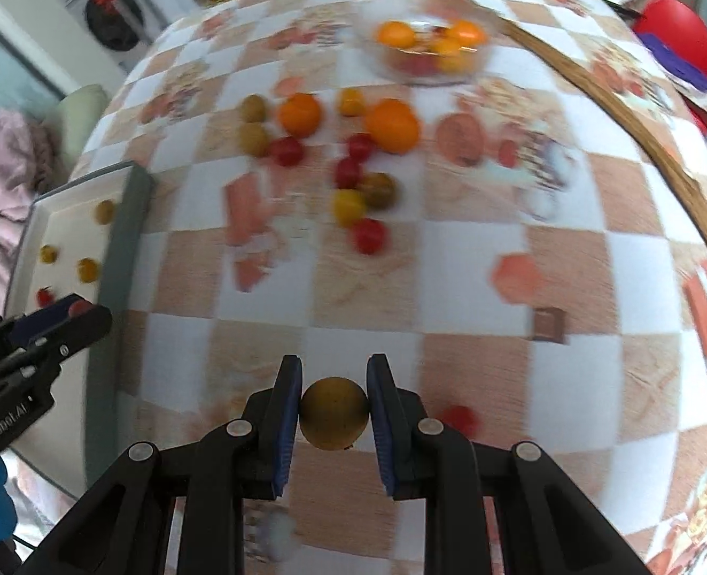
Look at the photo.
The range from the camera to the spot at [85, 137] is 55 cm.
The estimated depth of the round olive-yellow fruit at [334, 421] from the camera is 10 cm.
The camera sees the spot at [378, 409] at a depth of 9 cm.
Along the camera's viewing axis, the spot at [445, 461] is 6 cm out.
